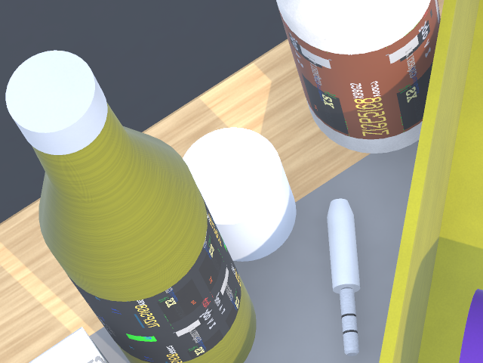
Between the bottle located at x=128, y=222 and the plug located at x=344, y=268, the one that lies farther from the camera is the plug.
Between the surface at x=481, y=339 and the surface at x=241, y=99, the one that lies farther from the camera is the surface at x=241, y=99.
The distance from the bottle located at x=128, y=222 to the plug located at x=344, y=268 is 16.6 cm.
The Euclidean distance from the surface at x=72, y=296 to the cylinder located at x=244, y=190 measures 10.0 cm.
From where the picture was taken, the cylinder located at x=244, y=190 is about 76.2 cm away.
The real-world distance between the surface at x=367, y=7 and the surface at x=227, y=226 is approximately 11.9 cm.
